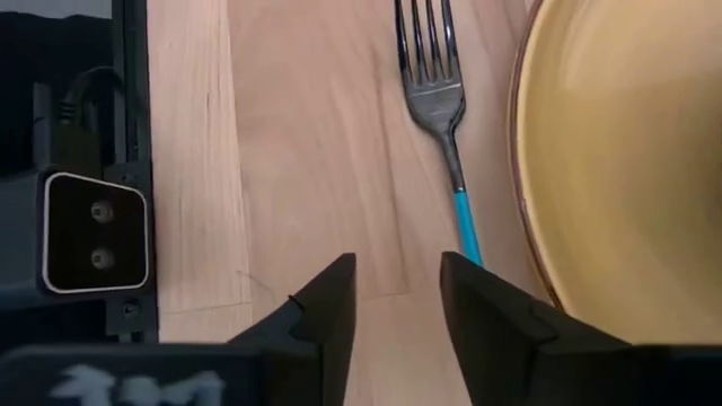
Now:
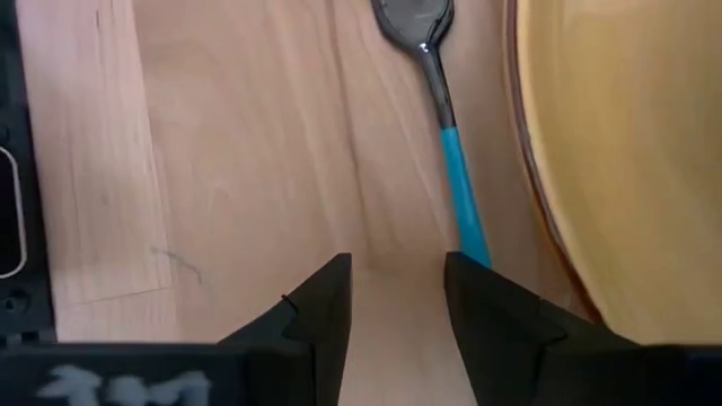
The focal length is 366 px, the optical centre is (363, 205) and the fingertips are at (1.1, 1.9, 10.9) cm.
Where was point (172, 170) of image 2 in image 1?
[256, 211]
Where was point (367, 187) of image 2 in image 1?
[404, 233]
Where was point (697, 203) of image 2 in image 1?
[656, 254]
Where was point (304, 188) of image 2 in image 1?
[356, 230]
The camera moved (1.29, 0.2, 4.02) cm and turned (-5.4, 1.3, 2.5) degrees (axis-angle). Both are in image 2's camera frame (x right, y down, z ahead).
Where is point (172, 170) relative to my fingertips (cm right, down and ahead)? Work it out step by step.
Match in image 1: (256, 211)
Lens distortion: small
With the camera's turn undone = (256, 211) rotated by (5.4, -1.3, -2.5) degrees = (246, 181)
Disparity in x = 246 - 172 = 74 px
Pixels from centre = 246 - 363 = -117 px
Depth = (focal length · move right - pixels from centre · move ahead) / disparity = (366 · 1.29 - (-117) · 4.02) / 74 = (472.14 - (-470.34)) / 74 = 942.48 / 74 = 12.7 cm
Right of the camera = (x - centre x) · depth / focal length = (172 - 363) · 12.7 / 366 = -6.6 cm
Down from the camera = (y - centre y) · depth / focal length = (170 - 205) · 12.7 / 366 = -1.2 cm
Offset = (right, down, depth) - fingertips = (-6.6, -1.2, 12.7) - (1.1, 1.9, 10.9) = (-7.7, -3.1, 1.8) cm
Between the fingers? no
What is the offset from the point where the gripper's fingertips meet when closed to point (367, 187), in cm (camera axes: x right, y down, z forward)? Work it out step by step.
Match in image 1: (404, 233)
Lens distortion: small
With the camera's turn undone = (404, 233) rotated by (5.4, -1.3, -2.5) degrees = (396, 197)
Disparity in x = 396 - 367 = 29 px
Pixels from centre = 396 - 363 = 33 px
Depth = (focal length · move right - pixels from centre · move ahead) / disparity = (366 · 1.29 - 33 · 4.02) / 29 = (472.14 - 132.66) / 29 = 339.48 / 29 = 11.7 cm
Right of the camera = (x - centre x) · depth / focal length = (367 - 363) · 11.7 / 366 = 0.1 cm
Down from the camera = (y - centre y) · depth / focal length = (187 - 205) · 11.7 / 366 = -0.6 cm
Offset = (right, down, depth) - fingertips = (0.1, -0.6, 11.7) - (1.1, 1.9, 10.9) = (-1.0, -2.5, 0.8) cm
Between the fingers? no
